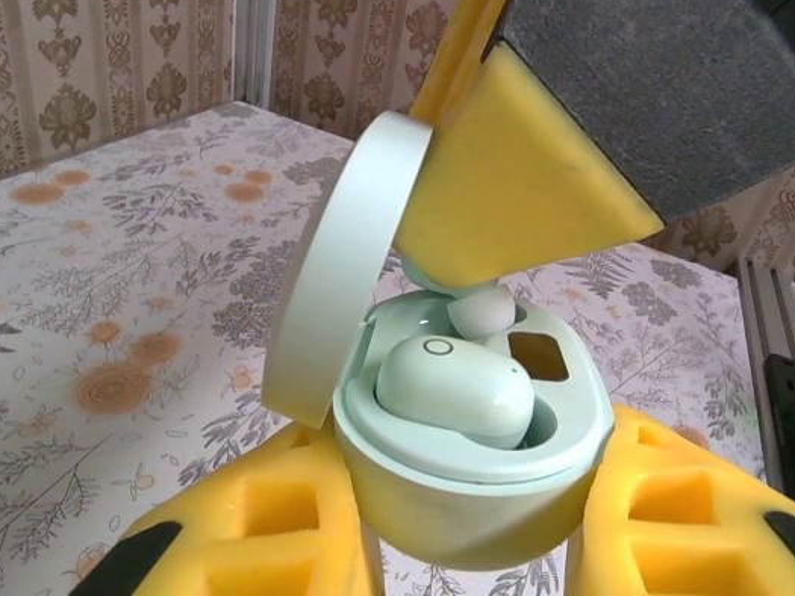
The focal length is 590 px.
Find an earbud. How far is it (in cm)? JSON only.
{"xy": [445, 383], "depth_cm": 8.1}
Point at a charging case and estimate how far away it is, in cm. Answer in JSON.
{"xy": [462, 504], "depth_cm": 7.4}
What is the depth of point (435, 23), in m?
0.76
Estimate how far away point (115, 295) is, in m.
0.45
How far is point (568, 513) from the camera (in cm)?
8.0
